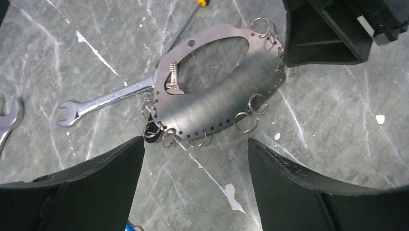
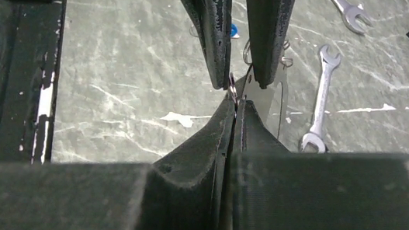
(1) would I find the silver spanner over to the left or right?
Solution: right
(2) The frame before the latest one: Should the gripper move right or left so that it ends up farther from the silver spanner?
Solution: right
